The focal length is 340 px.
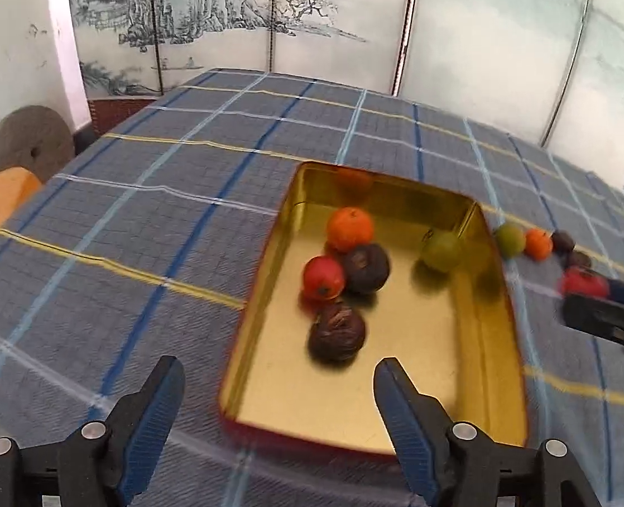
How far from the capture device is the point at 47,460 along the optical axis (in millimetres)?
53

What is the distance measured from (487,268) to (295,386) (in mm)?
179

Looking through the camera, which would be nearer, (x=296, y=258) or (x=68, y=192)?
(x=296, y=258)

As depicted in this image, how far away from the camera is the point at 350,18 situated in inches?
33.08

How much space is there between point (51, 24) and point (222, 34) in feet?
3.013

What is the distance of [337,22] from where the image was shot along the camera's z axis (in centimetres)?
86.9

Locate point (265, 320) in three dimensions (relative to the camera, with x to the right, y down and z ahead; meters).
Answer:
(-0.032, 0.048, 0.240)

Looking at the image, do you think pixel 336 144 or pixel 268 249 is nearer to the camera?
pixel 268 249

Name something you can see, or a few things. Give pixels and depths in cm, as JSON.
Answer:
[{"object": "gold tray", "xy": [497, 318], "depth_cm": 22.6}]

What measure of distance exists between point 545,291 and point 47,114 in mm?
1774

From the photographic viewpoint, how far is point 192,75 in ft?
3.887

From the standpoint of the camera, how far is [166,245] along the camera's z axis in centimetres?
28.2

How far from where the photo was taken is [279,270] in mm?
273

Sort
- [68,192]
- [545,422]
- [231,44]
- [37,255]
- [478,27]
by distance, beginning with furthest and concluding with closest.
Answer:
[231,44] > [478,27] > [68,192] > [37,255] > [545,422]

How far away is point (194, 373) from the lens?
0.671 ft

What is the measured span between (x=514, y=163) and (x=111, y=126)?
67.26 inches

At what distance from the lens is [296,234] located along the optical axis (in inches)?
12.03

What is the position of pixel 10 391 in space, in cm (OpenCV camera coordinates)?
(-21.7, 9.9, 16.2)
